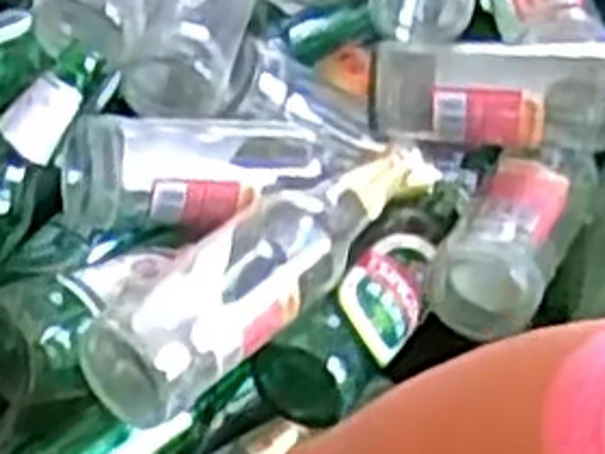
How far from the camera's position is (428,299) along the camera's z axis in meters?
0.85

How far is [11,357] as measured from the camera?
30.07 inches

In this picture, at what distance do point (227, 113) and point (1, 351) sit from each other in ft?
0.81

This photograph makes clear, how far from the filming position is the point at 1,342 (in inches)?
29.95

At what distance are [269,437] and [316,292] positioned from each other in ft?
0.34

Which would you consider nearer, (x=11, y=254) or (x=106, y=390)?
(x=106, y=390)

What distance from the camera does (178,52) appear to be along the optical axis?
843 millimetres

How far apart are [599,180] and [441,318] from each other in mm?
161

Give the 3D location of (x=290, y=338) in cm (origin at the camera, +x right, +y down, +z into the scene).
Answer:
(-0.7, 6.5, 80.4)

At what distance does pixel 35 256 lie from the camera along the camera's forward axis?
84.4 cm

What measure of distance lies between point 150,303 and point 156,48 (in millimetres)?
176

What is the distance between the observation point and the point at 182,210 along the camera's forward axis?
0.83m

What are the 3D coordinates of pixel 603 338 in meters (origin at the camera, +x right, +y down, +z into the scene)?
(0.079, 0.029, 0.368)

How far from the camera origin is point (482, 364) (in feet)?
1.32

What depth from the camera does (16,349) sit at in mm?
762

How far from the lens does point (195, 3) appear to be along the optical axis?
0.92m

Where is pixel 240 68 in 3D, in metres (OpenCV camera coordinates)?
(-0.042, -0.108, 0.918)

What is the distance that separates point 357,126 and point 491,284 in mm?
156

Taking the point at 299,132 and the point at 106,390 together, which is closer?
the point at 106,390

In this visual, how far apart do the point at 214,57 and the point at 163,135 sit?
0.194 ft
